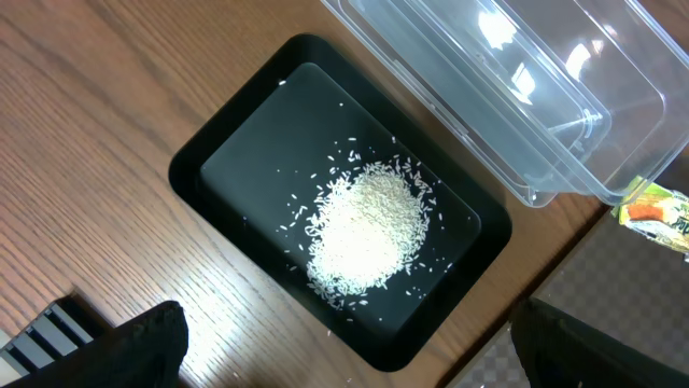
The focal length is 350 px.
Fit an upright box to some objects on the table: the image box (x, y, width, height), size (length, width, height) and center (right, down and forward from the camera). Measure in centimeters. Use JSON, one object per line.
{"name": "black rectangular tray", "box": [169, 34, 342, 337], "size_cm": [29.0, 20.4, 1.7], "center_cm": [0.3, 0.8, 34.0]}

